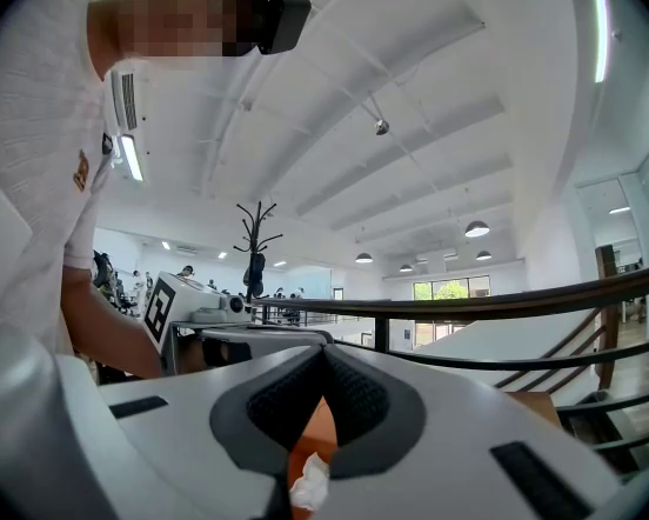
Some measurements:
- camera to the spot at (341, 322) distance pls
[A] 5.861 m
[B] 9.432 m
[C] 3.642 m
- [A]
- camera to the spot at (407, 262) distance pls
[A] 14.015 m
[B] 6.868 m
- [B]
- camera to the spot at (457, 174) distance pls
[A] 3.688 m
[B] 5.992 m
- [A]
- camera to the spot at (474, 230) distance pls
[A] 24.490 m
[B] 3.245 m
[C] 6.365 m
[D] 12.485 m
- [B]
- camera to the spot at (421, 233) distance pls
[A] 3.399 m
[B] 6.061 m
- [B]
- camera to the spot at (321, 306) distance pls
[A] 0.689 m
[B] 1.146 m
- [B]
